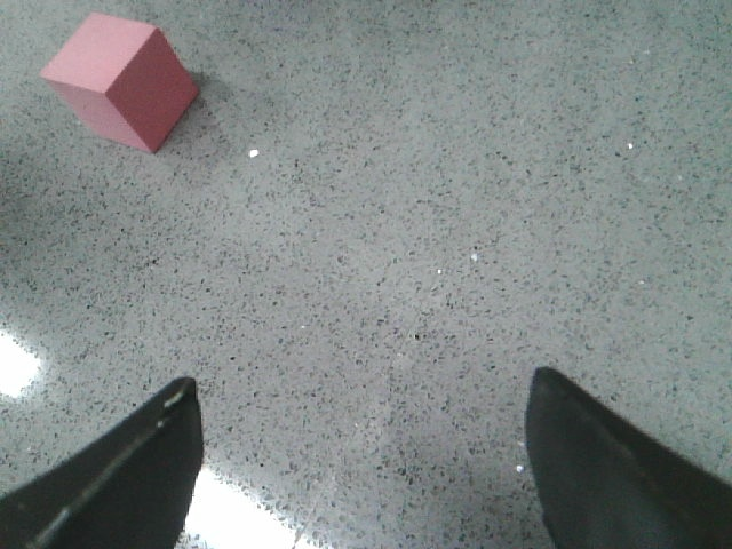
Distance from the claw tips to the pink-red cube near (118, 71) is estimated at 31.7 centimetres.
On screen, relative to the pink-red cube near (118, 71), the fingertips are lower.
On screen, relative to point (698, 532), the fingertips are higher.
